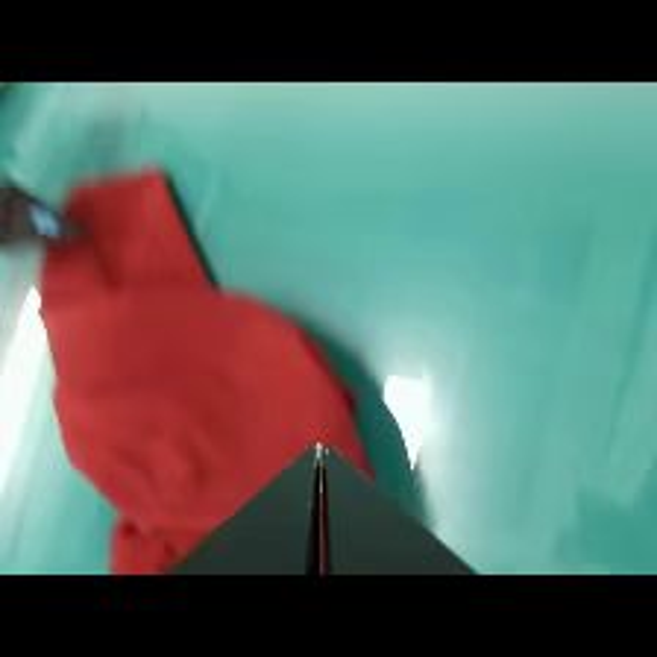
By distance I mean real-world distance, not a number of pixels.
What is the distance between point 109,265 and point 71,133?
7.18 inches

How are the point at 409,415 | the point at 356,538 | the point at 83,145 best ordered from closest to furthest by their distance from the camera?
the point at 356,538
the point at 409,415
the point at 83,145

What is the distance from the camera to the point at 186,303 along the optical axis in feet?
1.650

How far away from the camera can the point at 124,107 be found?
62.2 centimetres

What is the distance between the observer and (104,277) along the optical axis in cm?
54.4

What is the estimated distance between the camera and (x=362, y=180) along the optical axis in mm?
496

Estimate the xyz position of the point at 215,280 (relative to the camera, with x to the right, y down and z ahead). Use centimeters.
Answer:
(-5.6, -6.8, 53.8)

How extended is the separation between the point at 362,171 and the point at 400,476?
0.738 feet

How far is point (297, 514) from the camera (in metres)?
0.125

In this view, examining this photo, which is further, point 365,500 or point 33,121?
point 33,121

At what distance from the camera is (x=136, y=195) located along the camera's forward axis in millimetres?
564

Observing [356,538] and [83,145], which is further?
[83,145]

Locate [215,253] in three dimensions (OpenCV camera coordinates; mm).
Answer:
(-56, -90, 544)

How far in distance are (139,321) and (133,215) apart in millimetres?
106

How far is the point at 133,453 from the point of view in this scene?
47.6cm

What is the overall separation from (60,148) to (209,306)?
0.921 ft

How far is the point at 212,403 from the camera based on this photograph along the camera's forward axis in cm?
47.3

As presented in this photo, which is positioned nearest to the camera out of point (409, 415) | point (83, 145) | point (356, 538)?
point (356, 538)

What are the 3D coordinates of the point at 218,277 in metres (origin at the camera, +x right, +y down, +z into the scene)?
(-0.053, -0.070, 0.537)

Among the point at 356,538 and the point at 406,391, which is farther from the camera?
the point at 406,391

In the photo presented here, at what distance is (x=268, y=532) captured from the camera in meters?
0.117

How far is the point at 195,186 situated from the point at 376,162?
0.161 metres

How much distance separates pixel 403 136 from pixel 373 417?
20.7 centimetres
